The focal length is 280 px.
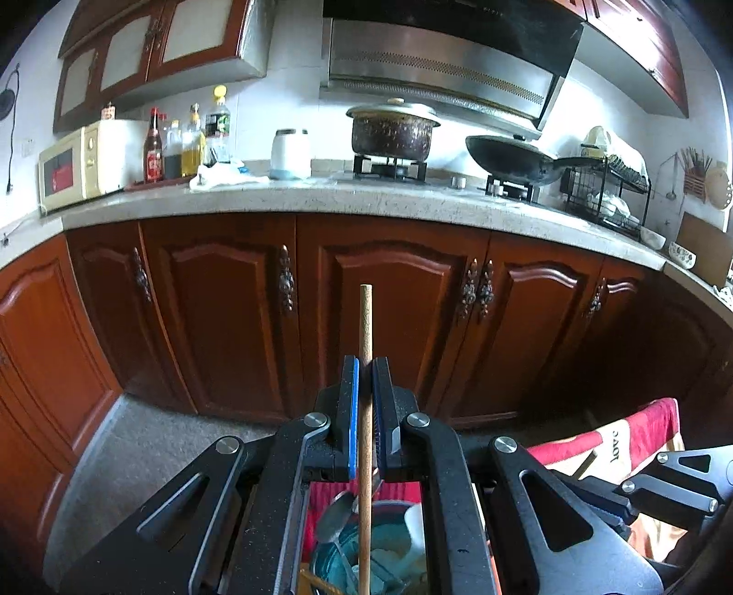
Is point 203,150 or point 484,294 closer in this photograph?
point 484,294

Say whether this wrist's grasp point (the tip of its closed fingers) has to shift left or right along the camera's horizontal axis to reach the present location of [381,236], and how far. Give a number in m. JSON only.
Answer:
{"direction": "right", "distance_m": 0.037}

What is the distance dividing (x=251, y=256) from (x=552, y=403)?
3.589ft

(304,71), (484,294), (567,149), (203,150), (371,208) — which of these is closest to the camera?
(371,208)

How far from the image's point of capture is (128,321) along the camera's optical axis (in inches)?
24.37

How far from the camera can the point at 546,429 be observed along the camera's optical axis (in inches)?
34.68

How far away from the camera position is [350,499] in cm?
13.8

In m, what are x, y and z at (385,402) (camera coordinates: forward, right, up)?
(0.088, 0.007, -0.033)

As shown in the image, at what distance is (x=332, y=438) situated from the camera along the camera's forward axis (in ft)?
0.244

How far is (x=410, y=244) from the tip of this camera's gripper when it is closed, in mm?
453

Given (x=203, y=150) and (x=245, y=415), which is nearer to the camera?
(x=203, y=150)

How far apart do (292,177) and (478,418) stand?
0.913 metres

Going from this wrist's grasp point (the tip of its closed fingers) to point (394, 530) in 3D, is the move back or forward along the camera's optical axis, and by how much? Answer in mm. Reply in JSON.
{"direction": "forward", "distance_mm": 37}

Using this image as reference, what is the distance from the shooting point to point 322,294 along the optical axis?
599 mm

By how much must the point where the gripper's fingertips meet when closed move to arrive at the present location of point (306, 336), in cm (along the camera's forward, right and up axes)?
(52.2, -13.1, -5.2)

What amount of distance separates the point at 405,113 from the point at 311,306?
0.500 metres

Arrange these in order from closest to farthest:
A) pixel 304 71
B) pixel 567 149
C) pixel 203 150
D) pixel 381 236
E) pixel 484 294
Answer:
pixel 381 236 < pixel 484 294 < pixel 203 150 < pixel 304 71 < pixel 567 149

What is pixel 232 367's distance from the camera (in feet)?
2.310

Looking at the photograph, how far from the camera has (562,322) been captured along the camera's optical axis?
2.151ft

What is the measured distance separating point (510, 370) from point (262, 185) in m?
0.800

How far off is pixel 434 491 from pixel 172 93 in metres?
1.383

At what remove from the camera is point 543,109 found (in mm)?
751

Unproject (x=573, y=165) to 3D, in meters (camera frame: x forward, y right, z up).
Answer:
(0.486, 0.513, 0.327)

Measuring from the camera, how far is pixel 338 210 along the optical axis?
0.496 meters

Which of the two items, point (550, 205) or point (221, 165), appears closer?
point (221, 165)

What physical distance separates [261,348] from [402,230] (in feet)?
1.446

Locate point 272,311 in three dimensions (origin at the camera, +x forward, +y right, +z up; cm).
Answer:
(61.9, -20.4, -2.8)
